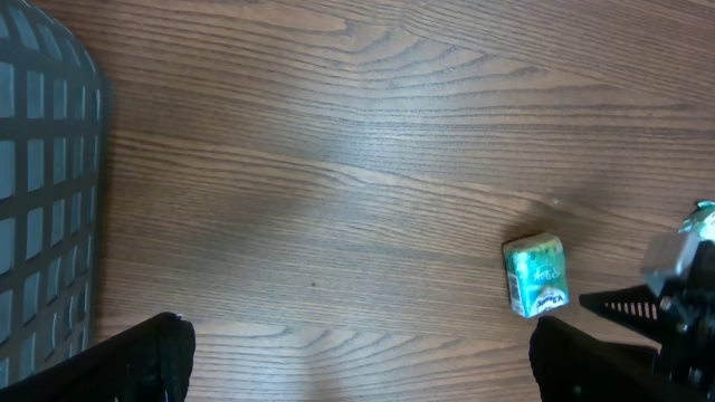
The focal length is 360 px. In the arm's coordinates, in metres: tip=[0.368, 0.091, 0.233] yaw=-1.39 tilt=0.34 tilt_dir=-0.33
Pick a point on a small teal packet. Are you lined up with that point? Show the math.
Small teal packet: pixel (534, 256)
Spot straight below the gripper: (312, 195)
Offset right in the image ~ 0.209 m
Offset up in the image ~ -0.057 m
Image right, in the arm's axes = (cos(yaw), sin(yaw)) = (cos(-1.39), sin(-1.39)) = (0.180, -0.984)
Image up, in the arm's axes = (-sin(yaw), cos(yaw)) = (0.984, 0.180)
Move = offset right * image right + offset up * image up = 0.209 * (0.180, -0.984) + (-0.057) * (0.984, 0.180) = (-0.018, -0.216) m
Target = tip + move = (0.368, 0.091) + (-0.018, -0.216) = (0.350, -0.125) m
Length of the move = sqrt((-0.018)**2 + (-0.216)**2) = 0.217 m
Lined up (within 0.02 m)? 0.217 >= 0.02, so no
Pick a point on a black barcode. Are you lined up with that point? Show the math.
Black barcode: pixel (512, 277)
Spot straight below the gripper: (312, 195)
Offset right in the image ~ 0.197 m
Offset up in the image ~ -0.083 m
Image right, in the arm's axes = (cos(yaw), sin(yaw)) = (cos(-1.39), sin(-1.39)) = (0.180, -0.984)
Image up, in the arm's axes = (-sin(yaw), cos(yaw)) = (0.984, 0.180)
Move = offset right * image right + offset up * image up = 0.197 * (0.180, -0.984) + (-0.083) * (0.984, 0.180) = (-0.046, -0.209) m
Target = tip + move = (0.368, 0.091) + (-0.046, -0.209) = (0.322, -0.118) m
Length of the move = sqrt((-0.046)**2 + (-0.209)**2) = 0.214 m
Lined up (within 0.02 m)? 0.214 >= 0.02, so no
